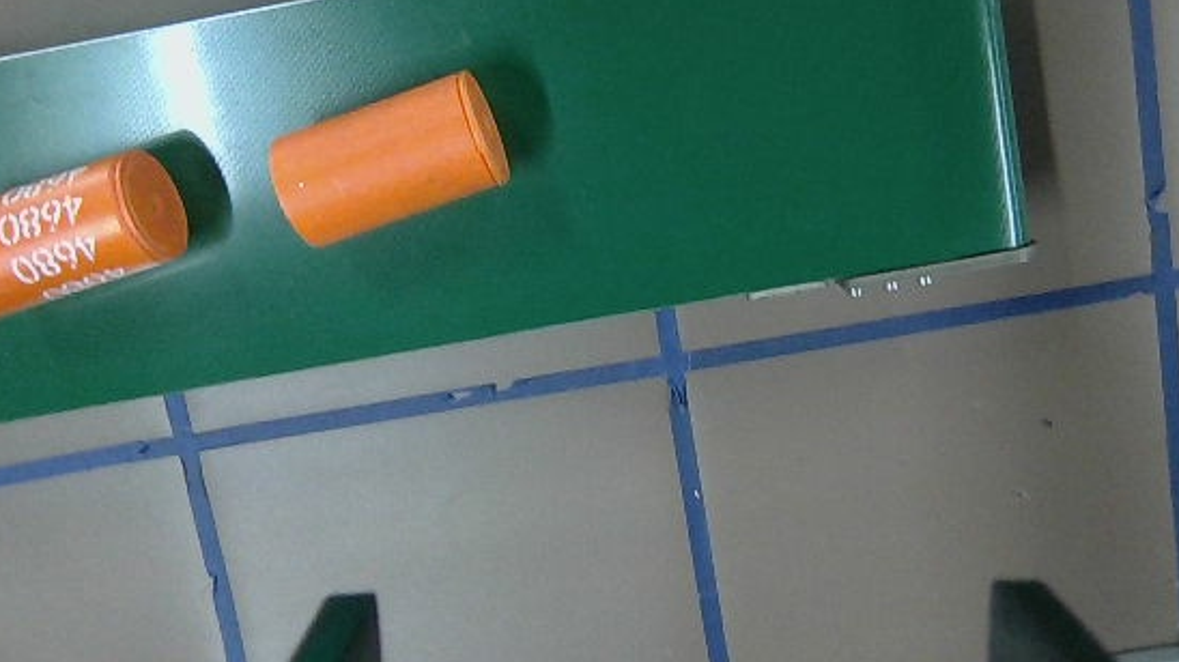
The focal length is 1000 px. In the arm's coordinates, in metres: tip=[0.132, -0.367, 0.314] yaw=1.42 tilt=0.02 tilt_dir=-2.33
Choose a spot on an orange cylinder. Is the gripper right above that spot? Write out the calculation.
Orange cylinder: at (416, 151)
Going straight down, the gripper lands at: (642, 302)
Gap right in the picture ≈ -0.086 m
Gap up in the picture ≈ 0.074 m
Picture right, in the arm's axes = (cos(yaw), sin(yaw)) = (cos(1.42), sin(1.42)) = (0.150, 0.989)
Picture up, in the arm's axes = (-sin(yaw), cos(yaw)) = (-0.989, 0.150)
Move = gap right × picture right + gap up × picture up = -0.086 × (0.150, 0.989) + 0.074 × (-0.989, 0.150) = (-0.086, -0.074) m
New position = tip + move = (0.132, -0.367) + (-0.086, -0.074) = (0.046, -0.441) m
Distance to move = √((-0.086)² + (-0.074)²) = 0.113 m
Lined up (within 0.02 m)? 0.113 ≥ 0.02, so no
